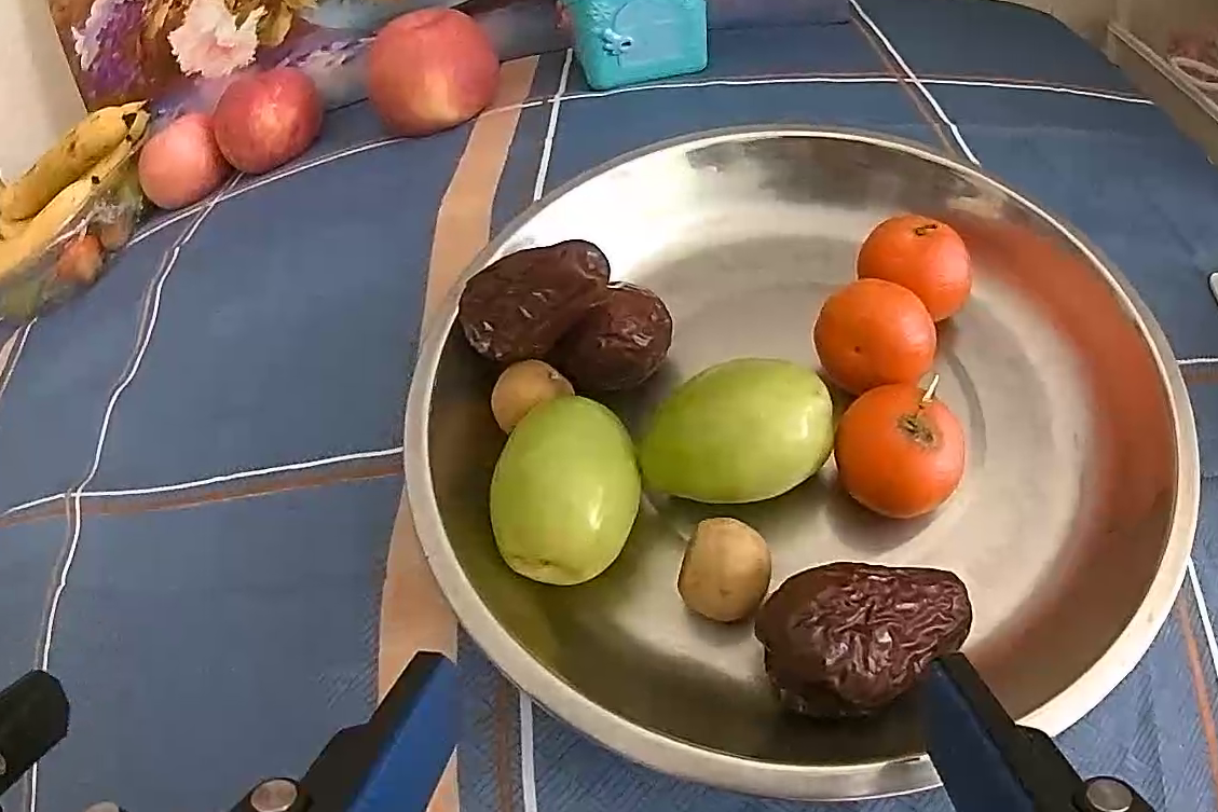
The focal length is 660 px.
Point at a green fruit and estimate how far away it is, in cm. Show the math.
Location: (744, 430)
Endpoints: (647, 431), (833, 431)
Size in the image = 833 − 647 = 186 px
True size ≈ 4.7 cm
Distance from the camera = focal length × true size / size in the image = 660 × 4.7 / 186 = 16.7 cm
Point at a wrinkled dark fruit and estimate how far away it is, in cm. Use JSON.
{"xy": [852, 635], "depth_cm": 13.3}
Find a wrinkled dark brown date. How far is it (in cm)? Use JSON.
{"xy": [619, 343], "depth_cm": 18.5}
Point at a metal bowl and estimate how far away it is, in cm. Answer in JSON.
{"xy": [1068, 523], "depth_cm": 16.7}
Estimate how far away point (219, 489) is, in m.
0.203
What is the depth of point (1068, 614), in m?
0.146
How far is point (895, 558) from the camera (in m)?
0.171
